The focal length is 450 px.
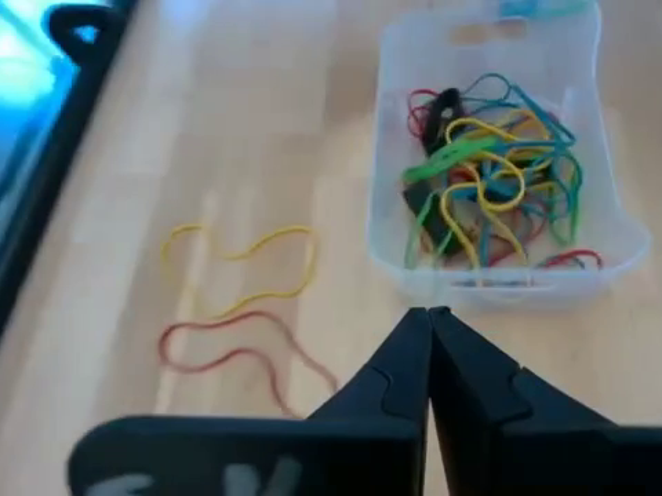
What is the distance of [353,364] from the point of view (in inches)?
11.31

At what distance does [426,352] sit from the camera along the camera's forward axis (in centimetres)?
7.9

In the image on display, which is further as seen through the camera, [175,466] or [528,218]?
[528,218]

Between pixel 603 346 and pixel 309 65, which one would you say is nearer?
pixel 603 346

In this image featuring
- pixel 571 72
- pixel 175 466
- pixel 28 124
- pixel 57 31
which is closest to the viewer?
pixel 175 466

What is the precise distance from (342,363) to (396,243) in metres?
0.092

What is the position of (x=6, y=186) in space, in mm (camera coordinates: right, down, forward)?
(-296, -56, 436)

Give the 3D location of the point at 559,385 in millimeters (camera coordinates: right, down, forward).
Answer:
(134, 81, 250)

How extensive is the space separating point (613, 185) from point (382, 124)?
180mm

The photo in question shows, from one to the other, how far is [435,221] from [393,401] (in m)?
0.242

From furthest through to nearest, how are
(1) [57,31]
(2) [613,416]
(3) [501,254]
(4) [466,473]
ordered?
(1) [57,31]
(3) [501,254]
(2) [613,416]
(4) [466,473]

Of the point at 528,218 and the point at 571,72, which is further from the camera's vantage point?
the point at 571,72

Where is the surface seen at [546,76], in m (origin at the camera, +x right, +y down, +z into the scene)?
(0.176, -0.140, 0.349)

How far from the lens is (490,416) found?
59 mm

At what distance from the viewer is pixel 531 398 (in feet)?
0.199

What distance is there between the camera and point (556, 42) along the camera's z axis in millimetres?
362

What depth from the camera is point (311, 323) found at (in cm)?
30.7

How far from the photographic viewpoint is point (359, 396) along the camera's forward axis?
2.52 inches

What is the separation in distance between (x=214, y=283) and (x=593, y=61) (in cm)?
34.8

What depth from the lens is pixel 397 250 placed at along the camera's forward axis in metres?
0.315

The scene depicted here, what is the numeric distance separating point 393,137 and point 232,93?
168 mm

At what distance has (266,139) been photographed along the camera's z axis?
1.286 ft

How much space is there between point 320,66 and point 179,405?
1.011ft
